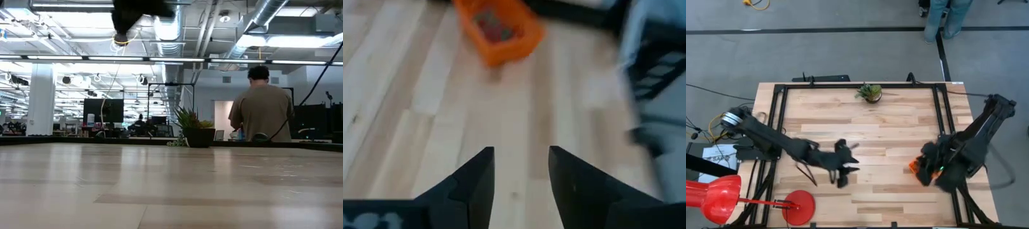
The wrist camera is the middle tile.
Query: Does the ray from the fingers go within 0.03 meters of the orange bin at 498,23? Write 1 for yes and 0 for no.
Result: 0
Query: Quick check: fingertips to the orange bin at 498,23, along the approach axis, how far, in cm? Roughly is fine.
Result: around 37 centimeters
